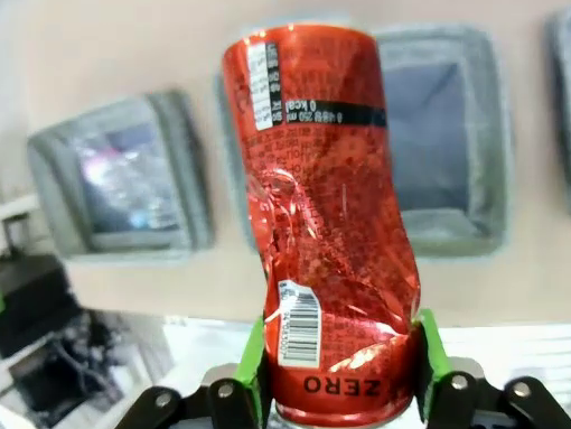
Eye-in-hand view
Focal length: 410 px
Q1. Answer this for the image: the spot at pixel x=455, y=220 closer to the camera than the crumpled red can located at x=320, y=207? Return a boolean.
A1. False

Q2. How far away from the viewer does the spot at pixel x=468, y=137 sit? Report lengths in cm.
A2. 39.7 cm from the camera.

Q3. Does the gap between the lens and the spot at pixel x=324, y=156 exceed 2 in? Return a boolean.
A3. True

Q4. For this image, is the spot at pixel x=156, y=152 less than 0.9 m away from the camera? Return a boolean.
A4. True

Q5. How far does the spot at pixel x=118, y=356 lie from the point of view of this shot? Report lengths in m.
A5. Approximately 2.138 m.

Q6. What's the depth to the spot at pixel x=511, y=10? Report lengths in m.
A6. About 0.345 m.

